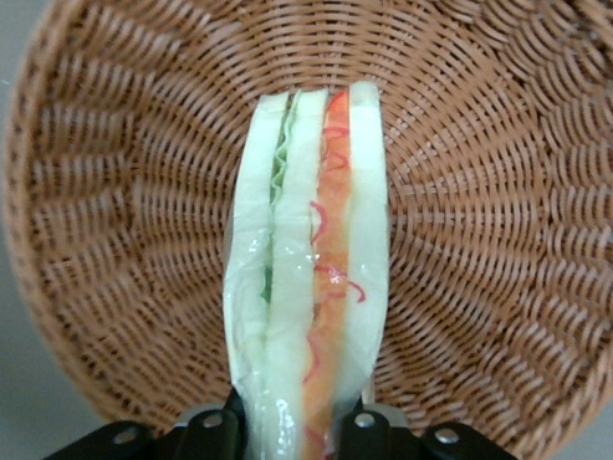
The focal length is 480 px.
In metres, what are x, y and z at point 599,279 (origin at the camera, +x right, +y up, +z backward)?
(0.130, -0.022, -0.204)

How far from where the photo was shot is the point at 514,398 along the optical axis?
22.3 cm

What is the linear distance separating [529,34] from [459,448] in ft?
0.567

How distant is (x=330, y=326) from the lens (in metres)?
0.136

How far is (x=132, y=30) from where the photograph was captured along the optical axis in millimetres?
221

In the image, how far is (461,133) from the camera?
8.90 inches

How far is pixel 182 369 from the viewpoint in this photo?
0.265 meters

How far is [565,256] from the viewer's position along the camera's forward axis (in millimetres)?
223

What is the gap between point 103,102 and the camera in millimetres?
235

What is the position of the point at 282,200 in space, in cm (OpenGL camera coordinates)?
(-0.7, 0.9, -15.3)

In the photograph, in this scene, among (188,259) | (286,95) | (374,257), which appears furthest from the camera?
(188,259)

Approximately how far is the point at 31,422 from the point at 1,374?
0.116 ft

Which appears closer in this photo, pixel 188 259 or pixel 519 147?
pixel 519 147

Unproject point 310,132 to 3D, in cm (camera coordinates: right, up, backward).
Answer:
(0.1, 3.3, -16.5)

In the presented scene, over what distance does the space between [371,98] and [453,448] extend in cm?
11.7

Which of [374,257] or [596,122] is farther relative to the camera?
[596,122]

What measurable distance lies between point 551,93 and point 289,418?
0.178m

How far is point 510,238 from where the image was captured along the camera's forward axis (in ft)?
0.762

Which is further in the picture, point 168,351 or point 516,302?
point 168,351

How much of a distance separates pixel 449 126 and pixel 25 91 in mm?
189

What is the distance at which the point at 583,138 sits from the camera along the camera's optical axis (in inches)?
8.00

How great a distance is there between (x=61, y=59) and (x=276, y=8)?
0.098 metres

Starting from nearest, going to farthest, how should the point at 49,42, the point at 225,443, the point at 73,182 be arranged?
the point at 225,443
the point at 49,42
the point at 73,182
